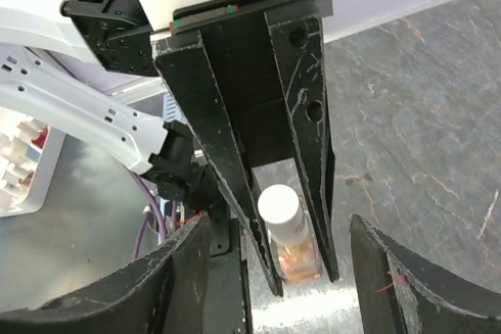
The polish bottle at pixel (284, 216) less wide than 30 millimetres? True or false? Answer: true
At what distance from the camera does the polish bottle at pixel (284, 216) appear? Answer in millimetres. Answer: about 145 millimetres
